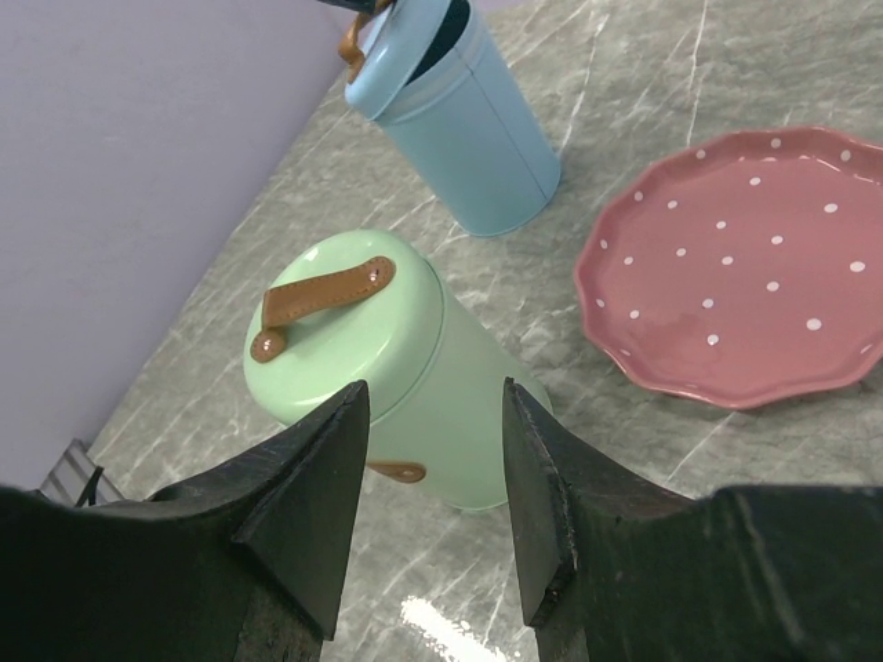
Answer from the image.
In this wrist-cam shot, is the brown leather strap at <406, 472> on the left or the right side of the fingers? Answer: left
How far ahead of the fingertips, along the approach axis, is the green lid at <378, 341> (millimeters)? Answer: Around 64 mm to go.
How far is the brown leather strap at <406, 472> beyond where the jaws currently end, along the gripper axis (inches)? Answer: Around 1.7 in to go.
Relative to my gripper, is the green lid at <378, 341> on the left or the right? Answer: Left!
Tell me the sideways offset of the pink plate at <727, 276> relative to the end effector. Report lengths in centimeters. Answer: 17.3 cm to the right or so.
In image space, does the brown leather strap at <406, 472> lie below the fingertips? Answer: Yes.
